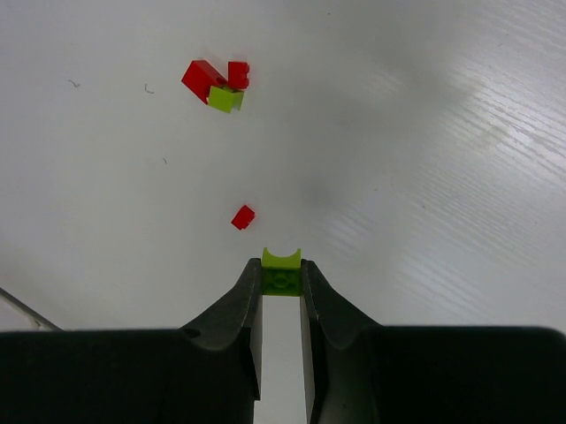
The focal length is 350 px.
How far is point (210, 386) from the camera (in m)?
0.051
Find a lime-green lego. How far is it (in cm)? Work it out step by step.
Pixel: (281, 271)
Opposite edges: (281, 257), (281, 295)
Size in pixels = 295 - 257 = 38 px
Actual size ≈ 1.5 cm
Distance = focal length * actual size / size in pixels = 350 * 1.5 / 38 = 13.8 cm
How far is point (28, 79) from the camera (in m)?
0.278
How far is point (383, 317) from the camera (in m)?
0.256
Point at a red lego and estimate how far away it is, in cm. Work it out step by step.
Pixel: (201, 75)
Opposite edges: (192, 90), (213, 68)
Size in pixels = sqrt((213 - 192)^2 + (90 - 68)^2) = 30 px
Actual size ≈ 2.0 cm
Distance = focal length * actual size / size in pixels = 350 * 2.0 / 30 = 23.3 cm
